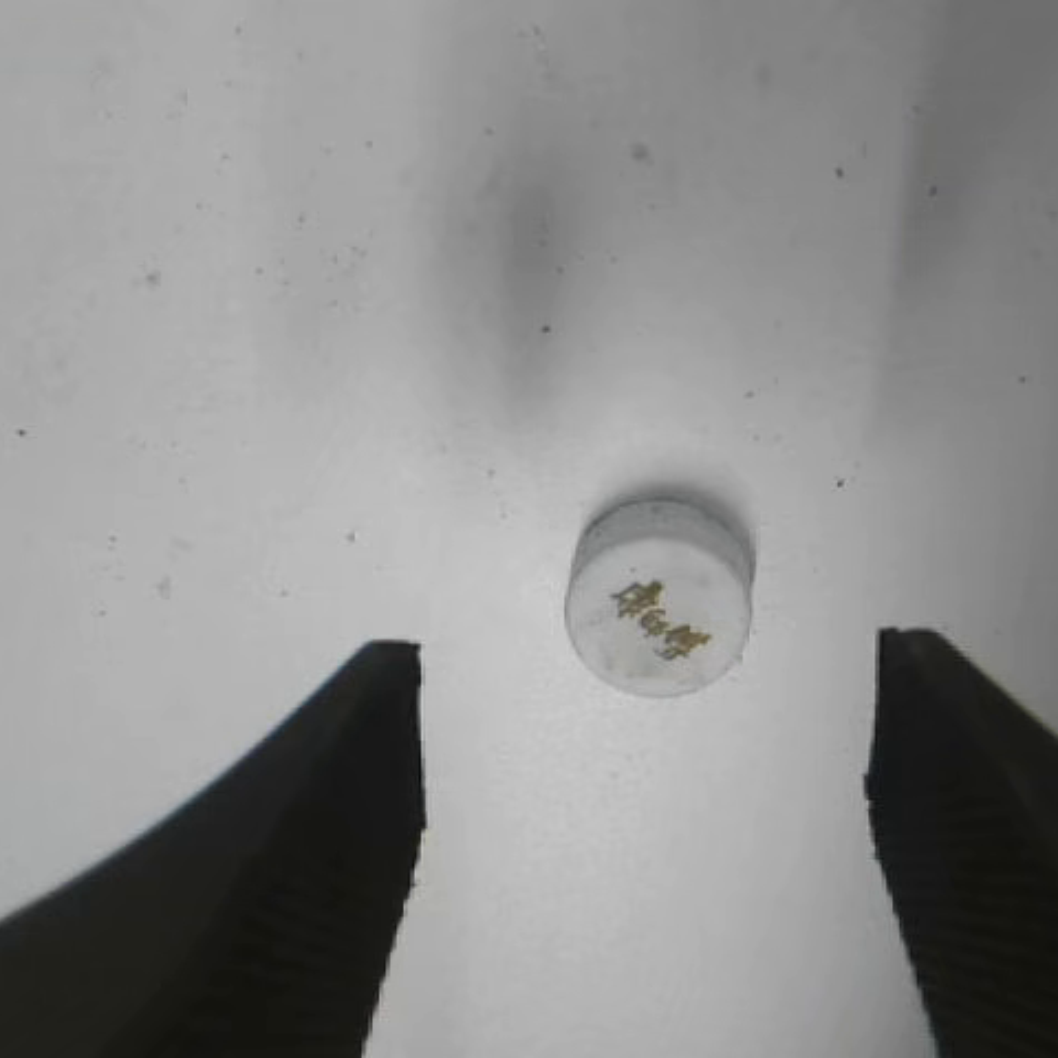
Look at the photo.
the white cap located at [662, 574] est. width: 3 cm.
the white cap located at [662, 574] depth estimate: 17 cm.
